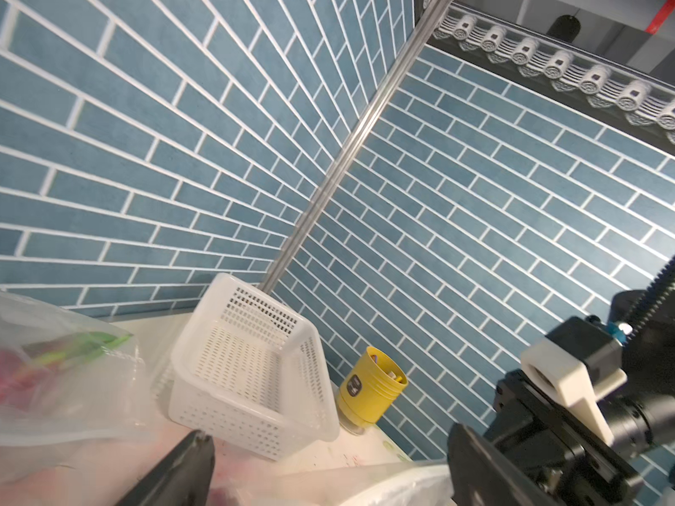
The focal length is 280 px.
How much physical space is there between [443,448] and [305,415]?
0.44 meters

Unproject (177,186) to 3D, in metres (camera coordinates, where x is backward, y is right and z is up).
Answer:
(-0.459, -0.260, 0.100)

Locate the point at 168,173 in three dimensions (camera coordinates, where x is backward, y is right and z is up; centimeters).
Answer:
(-43.7, -26.1, 11.3)

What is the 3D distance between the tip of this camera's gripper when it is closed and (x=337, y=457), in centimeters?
53.6

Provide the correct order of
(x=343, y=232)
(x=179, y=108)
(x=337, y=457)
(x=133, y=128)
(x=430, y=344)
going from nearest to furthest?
(x=133, y=128) → (x=179, y=108) → (x=337, y=457) → (x=430, y=344) → (x=343, y=232)

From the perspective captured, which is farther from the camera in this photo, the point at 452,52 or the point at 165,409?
the point at 452,52

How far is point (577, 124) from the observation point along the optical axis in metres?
0.66

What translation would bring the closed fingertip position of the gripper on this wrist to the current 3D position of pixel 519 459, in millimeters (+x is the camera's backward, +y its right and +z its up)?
(-126, 147, -97)

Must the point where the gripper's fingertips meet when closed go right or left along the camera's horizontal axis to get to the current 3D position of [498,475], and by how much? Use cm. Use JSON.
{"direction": "right", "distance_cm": 4.2}

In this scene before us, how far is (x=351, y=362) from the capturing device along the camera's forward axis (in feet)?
2.58

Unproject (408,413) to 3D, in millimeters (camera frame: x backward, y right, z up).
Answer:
(-730, 186, -398)

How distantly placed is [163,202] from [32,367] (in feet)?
0.91

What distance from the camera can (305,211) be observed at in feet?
2.77

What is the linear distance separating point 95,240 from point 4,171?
0.416 ft

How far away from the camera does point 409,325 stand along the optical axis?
74.7cm

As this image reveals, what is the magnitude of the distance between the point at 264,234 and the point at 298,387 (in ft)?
1.22

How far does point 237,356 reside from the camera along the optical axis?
574mm

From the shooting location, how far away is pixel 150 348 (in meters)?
0.46

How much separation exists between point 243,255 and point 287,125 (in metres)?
0.31

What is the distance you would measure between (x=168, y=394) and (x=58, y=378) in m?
0.19

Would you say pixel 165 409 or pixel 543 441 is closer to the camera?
pixel 543 441

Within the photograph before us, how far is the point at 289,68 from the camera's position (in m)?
0.52

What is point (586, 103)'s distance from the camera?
662mm

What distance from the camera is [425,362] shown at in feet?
2.38

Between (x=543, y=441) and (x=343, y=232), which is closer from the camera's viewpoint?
(x=543, y=441)

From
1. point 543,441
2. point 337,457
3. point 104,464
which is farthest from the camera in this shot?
point 337,457

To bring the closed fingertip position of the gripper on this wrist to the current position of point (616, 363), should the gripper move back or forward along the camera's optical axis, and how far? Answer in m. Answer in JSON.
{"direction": "forward", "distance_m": 0.101}
